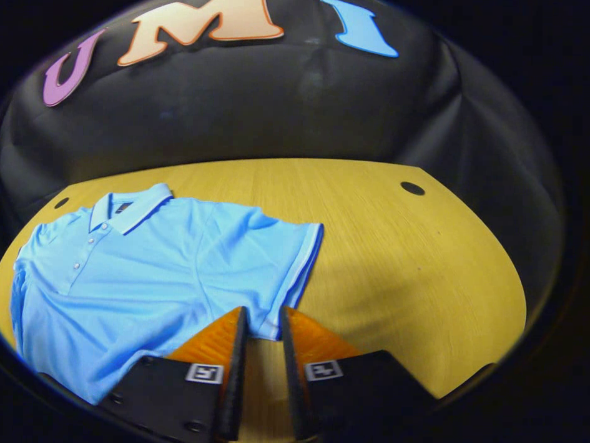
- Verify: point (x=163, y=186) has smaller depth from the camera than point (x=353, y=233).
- No
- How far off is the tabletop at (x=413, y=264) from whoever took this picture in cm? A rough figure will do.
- About 17 centimeters
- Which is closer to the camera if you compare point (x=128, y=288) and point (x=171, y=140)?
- Point (x=128, y=288)
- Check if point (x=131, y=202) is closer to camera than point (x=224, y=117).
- Yes
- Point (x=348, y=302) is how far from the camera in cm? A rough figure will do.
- About 14 centimeters
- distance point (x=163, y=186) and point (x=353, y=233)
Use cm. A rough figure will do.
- About 30 centimeters
